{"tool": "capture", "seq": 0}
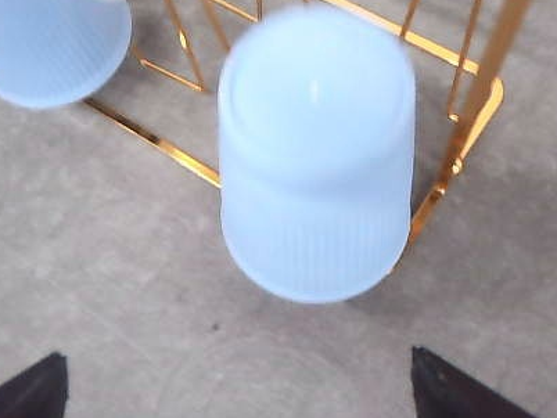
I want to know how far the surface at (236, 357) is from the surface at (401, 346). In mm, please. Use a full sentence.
From the surface at (236, 357) to the surface at (401, 346) it is 78 mm.
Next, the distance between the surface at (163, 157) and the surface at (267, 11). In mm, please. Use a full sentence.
The segment joining the surface at (163, 157) and the surface at (267, 11) has a length of 106 mm.
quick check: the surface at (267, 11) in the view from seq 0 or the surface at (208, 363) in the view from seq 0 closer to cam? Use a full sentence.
Weighing the surface at (267, 11) in the view from seq 0 against the surface at (208, 363) in the view from seq 0 for camera distance, the nearer is the surface at (208, 363) in the view from seq 0.
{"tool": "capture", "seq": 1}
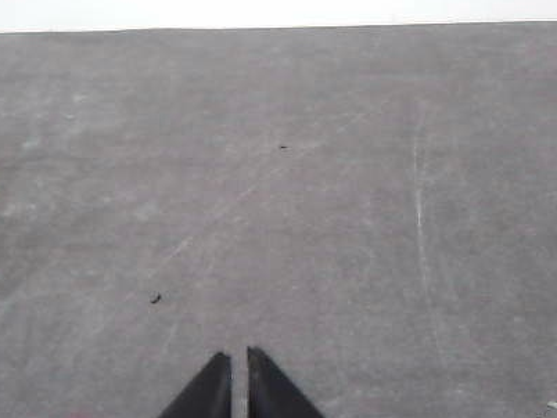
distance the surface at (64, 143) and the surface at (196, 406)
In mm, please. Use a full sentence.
distance from the surface at (64, 143) to the surface at (196, 406) is roughly 392 mm
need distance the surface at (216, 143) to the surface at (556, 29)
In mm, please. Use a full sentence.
As the crow flies, the surface at (216, 143) to the surface at (556, 29) is 424 mm.
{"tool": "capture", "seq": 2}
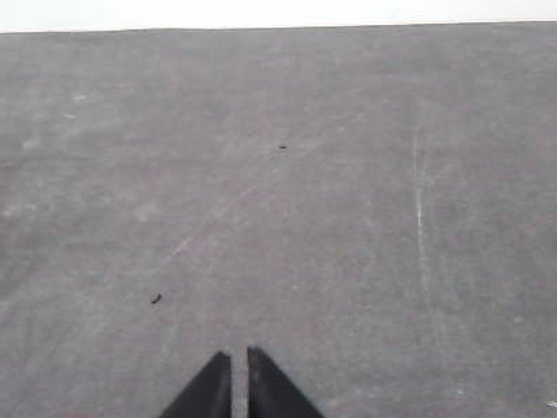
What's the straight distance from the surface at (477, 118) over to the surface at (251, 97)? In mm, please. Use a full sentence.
A string stretched from the surface at (477, 118) to the surface at (251, 97) would measure 179 mm.
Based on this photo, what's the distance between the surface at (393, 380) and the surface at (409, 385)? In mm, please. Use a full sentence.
The straight-line distance between the surface at (393, 380) and the surface at (409, 385) is 7 mm.
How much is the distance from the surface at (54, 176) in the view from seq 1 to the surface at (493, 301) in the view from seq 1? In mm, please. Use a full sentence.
The distance of the surface at (54, 176) in the view from seq 1 from the surface at (493, 301) in the view from seq 1 is about 282 mm.
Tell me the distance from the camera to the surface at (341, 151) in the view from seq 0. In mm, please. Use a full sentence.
The distance from the camera to the surface at (341, 151) in the view from seq 0 is 182 mm.
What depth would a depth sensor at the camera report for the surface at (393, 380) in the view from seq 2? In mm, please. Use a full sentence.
Relative to the camera, the surface at (393, 380) in the view from seq 2 sits at a depth of 268 mm.
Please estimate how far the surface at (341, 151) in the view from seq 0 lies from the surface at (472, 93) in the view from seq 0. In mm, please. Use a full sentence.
distance from the surface at (341, 151) in the view from seq 0 to the surface at (472, 93) in the view from seq 0 is roughly 77 mm
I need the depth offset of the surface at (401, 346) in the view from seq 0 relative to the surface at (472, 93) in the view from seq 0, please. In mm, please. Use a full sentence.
How much farther the surface at (401, 346) in the view from seq 0 is than the surface at (472, 93) in the view from seq 0 from the camera: 65 mm.
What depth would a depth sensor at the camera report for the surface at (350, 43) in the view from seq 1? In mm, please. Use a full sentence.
As far as I can tell, the surface at (350, 43) in the view from seq 1 is 646 mm from the camera.
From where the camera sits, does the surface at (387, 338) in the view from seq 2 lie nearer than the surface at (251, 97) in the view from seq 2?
yes
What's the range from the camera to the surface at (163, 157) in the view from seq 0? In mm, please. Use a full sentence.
From where the picture was taken, the surface at (163, 157) in the view from seq 0 is about 341 mm away.
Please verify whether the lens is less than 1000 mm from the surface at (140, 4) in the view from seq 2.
yes
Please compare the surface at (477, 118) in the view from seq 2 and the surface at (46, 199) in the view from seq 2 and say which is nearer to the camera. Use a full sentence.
When the surface at (477, 118) in the view from seq 2 and the surface at (46, 199) in the view from seq 2 are compared by distance to the camera, the closer is the surface at (46, 199) in the view from seq 2.
